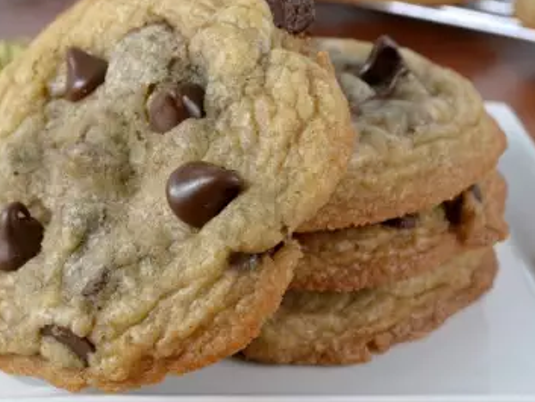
Estimate how far from the lens the chocolate chip at x=200, y=191 is. Report lengths in centimetres. Roughly is fine. -> 24
Would the chocolate chip at x=200, y=191 make it through a 2 cm-wide passage? (yes/no) -> Yes
What is the distance between the chocolate chip at x=200, y=191 and the chocolate chip cookie at x=143, y=178, measured point to point (centimetres)? Roughly is fine. -> 2
